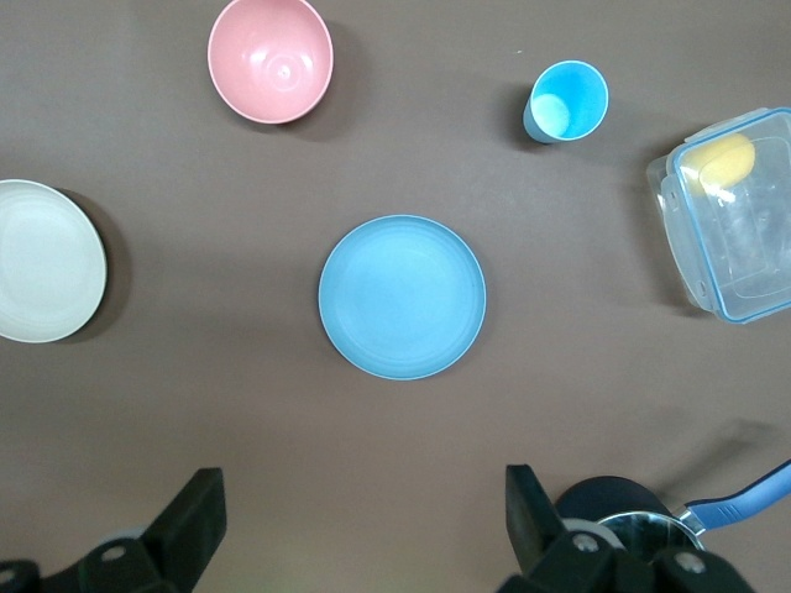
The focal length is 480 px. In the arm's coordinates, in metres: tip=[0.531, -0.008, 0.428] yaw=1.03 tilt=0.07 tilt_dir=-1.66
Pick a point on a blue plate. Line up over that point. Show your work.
Blue plate: at (402, 287)
Spot straight below the gripper: (407, 296)
Offset right in the image ≈ -0.006 m
Offset up in the image ≈ 0.012 m
Image right, in the arm's axes = (cos(yaw), sin(yaw)) = (cos(1.03), sin(1.03)) = (0.515, 0.857)
Image up, in the arm's axes = (-sin(yaw), cos(yaw)) = (-0.857, 0.515)
Move = offset right × image right + offset up × image up = -0.006 × (0.515, 0.857) + 0.012 × (-0.857, 0.515) = (-0.013, 0.001) m
Goal = tip + move = (0.531, -0.008) + (-0.013, 0.001) = (0.518, -0.007) m
Length of the move = √((-0.013)² + 0.001²) = 0.013 m
Already lined up (within 0.02 m)? 0.013 < 0.02, so yes
